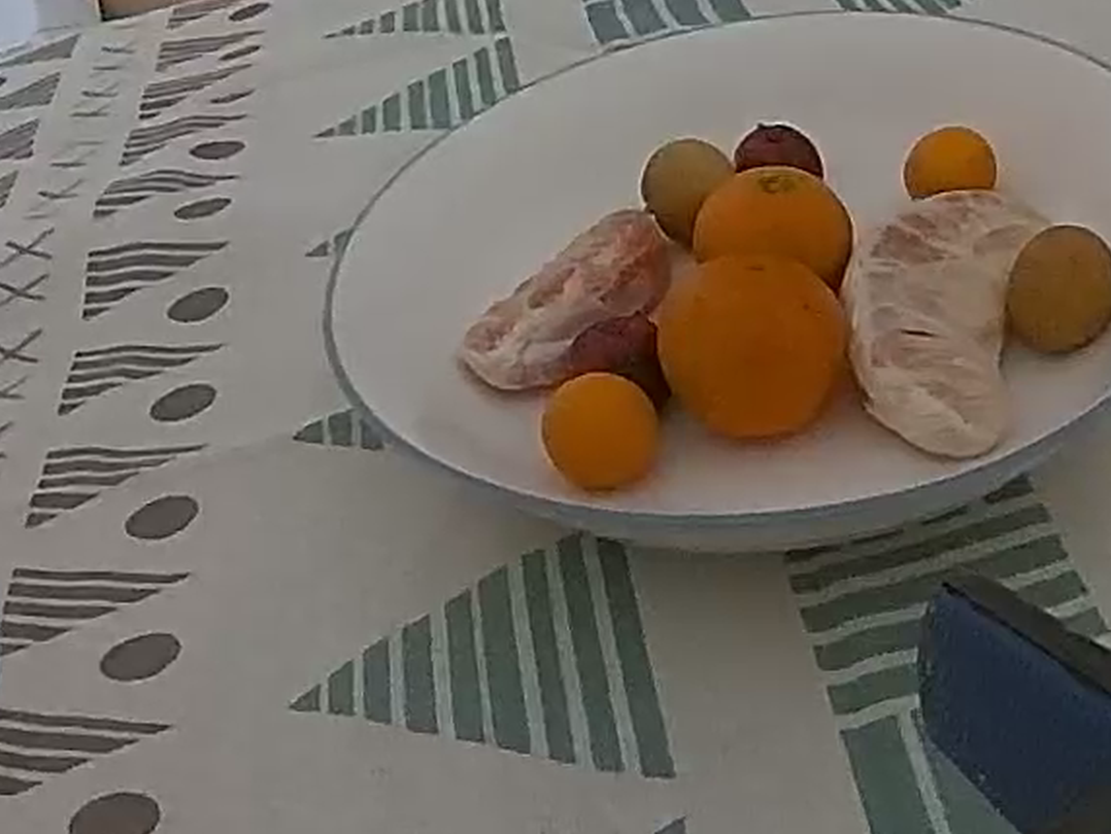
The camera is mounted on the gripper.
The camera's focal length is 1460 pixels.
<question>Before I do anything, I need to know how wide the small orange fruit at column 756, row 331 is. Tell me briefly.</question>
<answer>The width of the small orange fruit at column 756, row 331 is 3.9 cm.</answer>
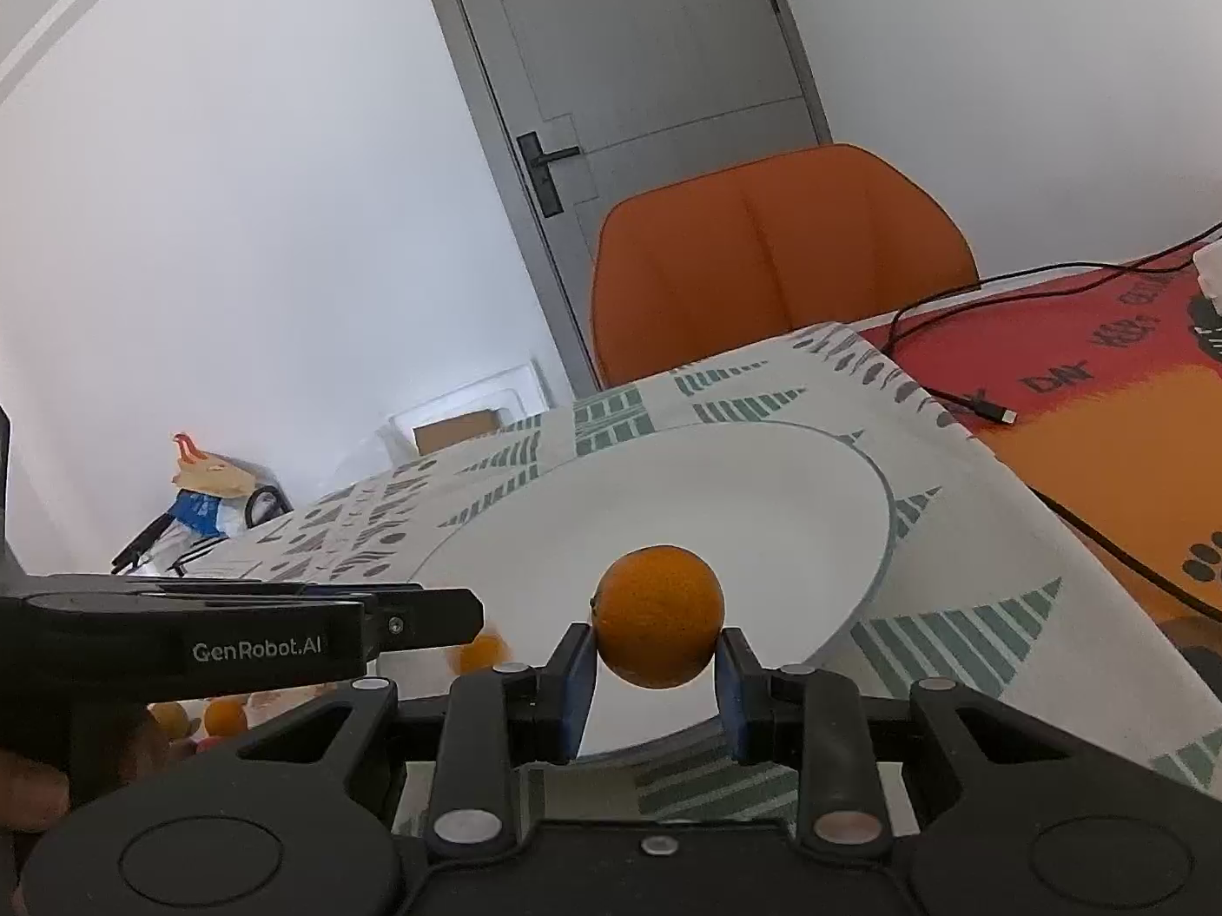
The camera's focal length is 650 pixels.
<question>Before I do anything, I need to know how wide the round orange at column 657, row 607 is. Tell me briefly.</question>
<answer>The width of the round orange at column 657, row 607 is 2.8 cm.</answer>
